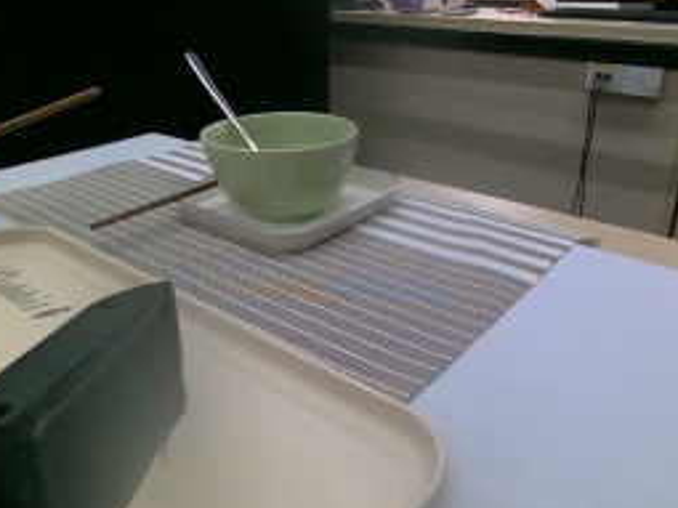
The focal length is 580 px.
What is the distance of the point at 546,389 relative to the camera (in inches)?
10.50

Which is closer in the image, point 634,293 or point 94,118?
point 634,293

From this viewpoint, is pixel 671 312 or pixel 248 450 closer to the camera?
pixel 248 450

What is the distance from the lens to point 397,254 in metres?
0.41

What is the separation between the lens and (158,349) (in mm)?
85

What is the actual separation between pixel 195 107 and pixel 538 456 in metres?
1.12

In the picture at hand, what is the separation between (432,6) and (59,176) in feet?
5.69

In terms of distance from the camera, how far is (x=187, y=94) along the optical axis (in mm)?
1194

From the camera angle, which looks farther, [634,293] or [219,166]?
[219,166]

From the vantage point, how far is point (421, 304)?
34.4cm

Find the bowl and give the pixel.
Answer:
(280, 160)

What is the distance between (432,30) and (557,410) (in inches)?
54.68

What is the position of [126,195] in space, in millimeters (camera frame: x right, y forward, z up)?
(-187, 538, 52)

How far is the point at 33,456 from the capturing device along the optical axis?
0.06 metres

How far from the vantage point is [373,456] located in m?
0.23

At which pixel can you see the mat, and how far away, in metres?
(368, 293), 0.358 metres

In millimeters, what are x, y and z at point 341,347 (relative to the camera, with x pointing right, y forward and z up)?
(2, 309, -50)

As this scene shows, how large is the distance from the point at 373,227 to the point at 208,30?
0.91 metres

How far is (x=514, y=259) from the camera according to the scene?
0.39 m
